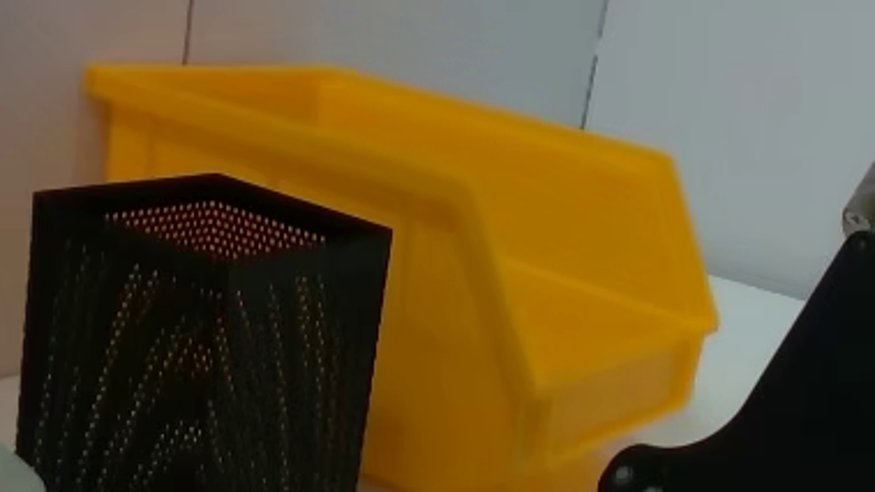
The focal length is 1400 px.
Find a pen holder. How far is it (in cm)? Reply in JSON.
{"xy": [206, 315], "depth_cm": 35.3}
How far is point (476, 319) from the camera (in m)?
0.455
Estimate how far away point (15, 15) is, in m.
0.504
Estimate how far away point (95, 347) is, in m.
0.377
